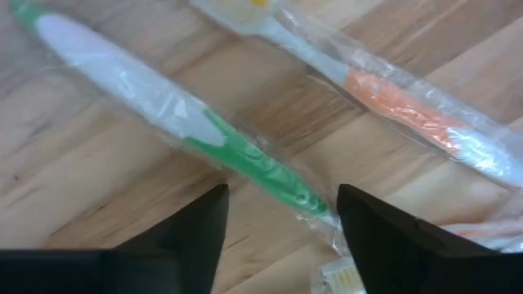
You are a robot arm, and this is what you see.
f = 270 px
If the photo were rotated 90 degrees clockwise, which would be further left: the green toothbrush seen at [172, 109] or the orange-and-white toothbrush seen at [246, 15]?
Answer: The green toothbrush
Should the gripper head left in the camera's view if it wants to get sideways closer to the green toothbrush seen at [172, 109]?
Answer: Yes
